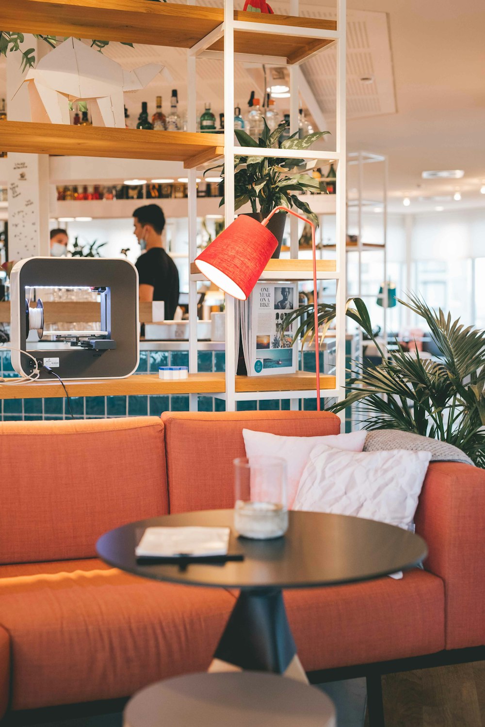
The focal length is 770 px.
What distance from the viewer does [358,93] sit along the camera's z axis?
19.0 feet

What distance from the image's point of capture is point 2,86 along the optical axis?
5.61 m

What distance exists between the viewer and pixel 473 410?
268 cm

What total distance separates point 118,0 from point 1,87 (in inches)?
135

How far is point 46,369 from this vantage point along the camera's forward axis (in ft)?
8.50

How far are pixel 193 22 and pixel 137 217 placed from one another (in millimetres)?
2491

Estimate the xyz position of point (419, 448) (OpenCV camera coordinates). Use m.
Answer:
(0.52, 0.25, 2.25)

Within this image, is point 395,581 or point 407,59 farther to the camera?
point 407,59

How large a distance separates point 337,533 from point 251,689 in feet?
1.28

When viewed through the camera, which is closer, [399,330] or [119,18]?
[119,18]

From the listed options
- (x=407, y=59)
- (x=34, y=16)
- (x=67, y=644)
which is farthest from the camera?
(x=407, y=59)

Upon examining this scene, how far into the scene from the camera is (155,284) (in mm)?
4941

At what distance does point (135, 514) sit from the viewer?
2.31 metres

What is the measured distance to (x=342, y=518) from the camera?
168 centimetres

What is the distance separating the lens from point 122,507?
2.30 metres

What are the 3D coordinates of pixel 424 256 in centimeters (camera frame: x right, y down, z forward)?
(325, -192, 1371)

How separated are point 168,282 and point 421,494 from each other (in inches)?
122

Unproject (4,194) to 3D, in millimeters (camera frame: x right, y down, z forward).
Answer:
(-2433, -1733, 7836)

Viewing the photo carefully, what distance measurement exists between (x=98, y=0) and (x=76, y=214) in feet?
15.2

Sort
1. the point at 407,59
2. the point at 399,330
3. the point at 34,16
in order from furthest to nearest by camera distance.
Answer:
the point at 399,330, the point at 407,59, the point at 34,16

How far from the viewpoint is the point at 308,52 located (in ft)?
9.64

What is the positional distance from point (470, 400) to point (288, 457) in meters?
0.75

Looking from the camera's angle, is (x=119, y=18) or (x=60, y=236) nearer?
(x=119, y=18)
